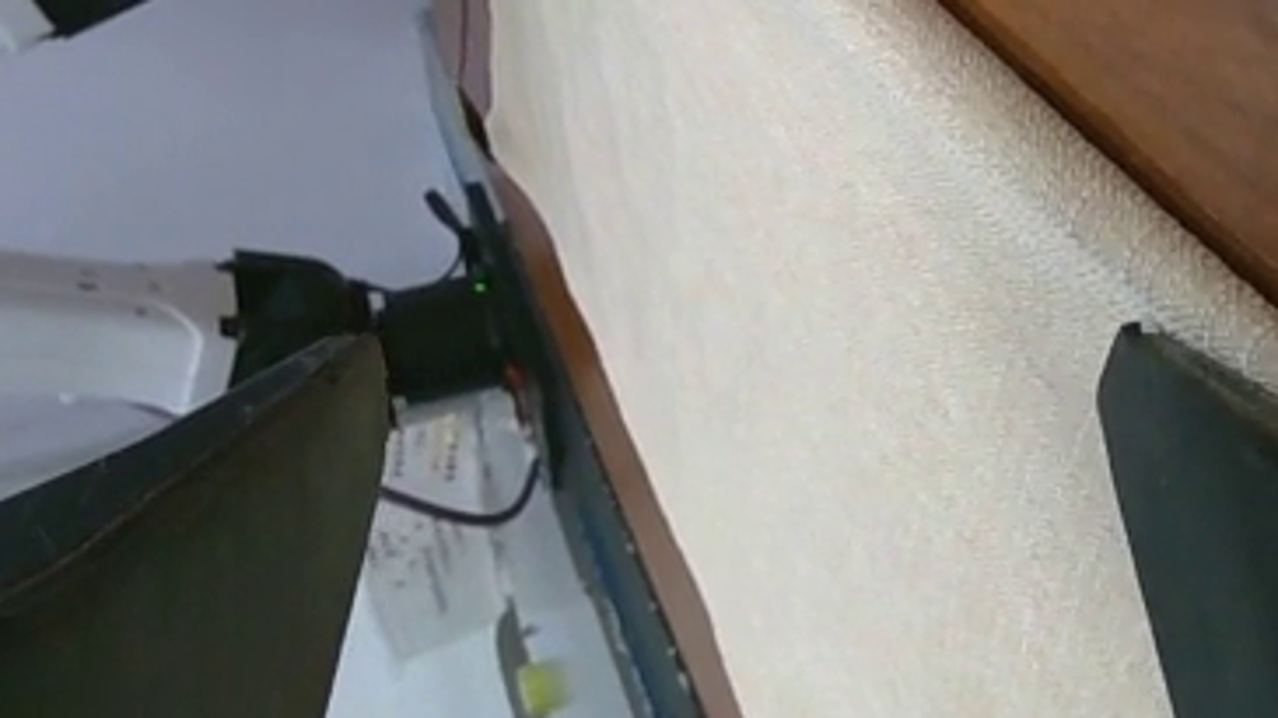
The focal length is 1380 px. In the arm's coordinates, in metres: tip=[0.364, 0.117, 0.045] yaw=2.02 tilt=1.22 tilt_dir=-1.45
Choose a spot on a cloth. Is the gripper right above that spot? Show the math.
Cloth: pixel (859, 274)
Spot straight below the gripper: (1054, 278)
Gap right in the picture ≈ -0.057 m
Gap up in the picture ≈ -0.039 m
Picture right, in the arm's axes = (cos(yaw), sin(yaw)) = (cos(2.02), sin(2.02)) = (-0.434, 0.901)
Picture up, in the arm's axes = (-sin(yaw), cos(yaw)) = (-0.901, -0.434)
Move = gap right · picture right + gap up · picture up = -0.057 · (-0.434, 0.901) + (-0.039) · (-0.901, -0.434) = (0.060, -0.034) m
Target = tip + move = (0.364, 0.117) + (0.060, -0.034) = (0.424, 0.083) m
Distance to move = √(0.060² + (-0.034)²) = 0.069 m
Lined up (within 0.02 m)? 0.069 ≥ 0.02, so no
